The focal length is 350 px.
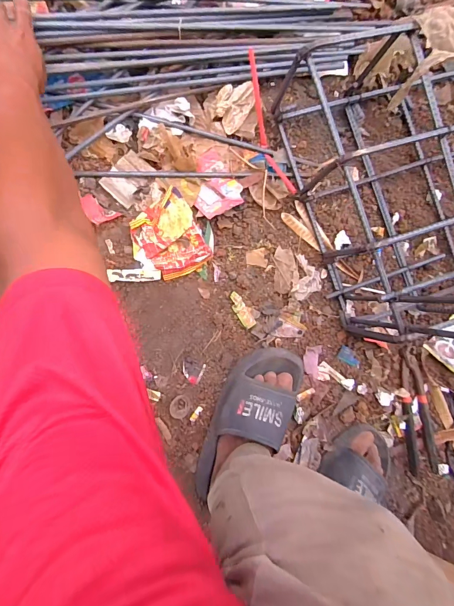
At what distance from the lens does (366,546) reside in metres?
0.181

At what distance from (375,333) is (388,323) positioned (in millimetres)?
33

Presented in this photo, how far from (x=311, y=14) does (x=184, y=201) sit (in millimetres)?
375

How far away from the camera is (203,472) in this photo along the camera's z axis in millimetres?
577

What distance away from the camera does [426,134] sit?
443 millimetres

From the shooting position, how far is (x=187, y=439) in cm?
58.1

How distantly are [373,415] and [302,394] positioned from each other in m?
0.140

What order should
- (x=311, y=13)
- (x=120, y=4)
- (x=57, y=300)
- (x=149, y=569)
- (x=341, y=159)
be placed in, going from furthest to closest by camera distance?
(x=311, y=13)
(x=120, y=4)
(x=341, y=159)
(x=57, y=300)
(x=149, y=569)

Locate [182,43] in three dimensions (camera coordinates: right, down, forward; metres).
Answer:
(-0.068, -0.392, 0.531)

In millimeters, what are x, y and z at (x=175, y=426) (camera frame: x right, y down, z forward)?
(-86, 203, 580)

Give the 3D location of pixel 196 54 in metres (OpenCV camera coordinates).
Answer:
(-0.047, -0.388, 0.550)

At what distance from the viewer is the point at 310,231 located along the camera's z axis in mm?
597

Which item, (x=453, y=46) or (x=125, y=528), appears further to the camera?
(x=453, y=46)

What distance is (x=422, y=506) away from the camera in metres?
0.659

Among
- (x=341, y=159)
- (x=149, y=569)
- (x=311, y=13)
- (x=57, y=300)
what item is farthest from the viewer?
(x=311, y=13)

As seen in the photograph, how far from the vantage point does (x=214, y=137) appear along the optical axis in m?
0.571

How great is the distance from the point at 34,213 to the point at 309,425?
529mm

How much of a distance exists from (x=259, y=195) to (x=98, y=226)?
0.258 metres

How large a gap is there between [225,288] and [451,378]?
453 mm

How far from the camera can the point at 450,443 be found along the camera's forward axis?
0.651 metres

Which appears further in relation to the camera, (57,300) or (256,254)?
(256,254)

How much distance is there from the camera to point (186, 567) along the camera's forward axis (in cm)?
14.4

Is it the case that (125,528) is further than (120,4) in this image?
No
